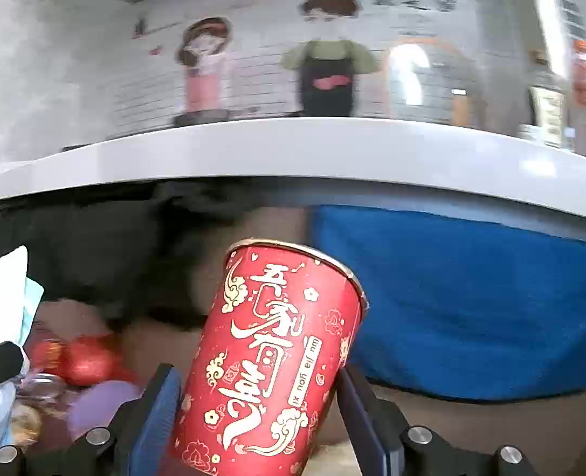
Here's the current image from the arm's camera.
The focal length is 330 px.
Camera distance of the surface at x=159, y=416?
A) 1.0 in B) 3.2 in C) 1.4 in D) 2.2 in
B)

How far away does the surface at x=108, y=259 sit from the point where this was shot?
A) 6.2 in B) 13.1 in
B)

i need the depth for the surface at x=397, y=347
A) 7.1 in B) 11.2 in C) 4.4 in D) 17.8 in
B)

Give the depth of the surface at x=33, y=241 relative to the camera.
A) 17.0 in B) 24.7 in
A)

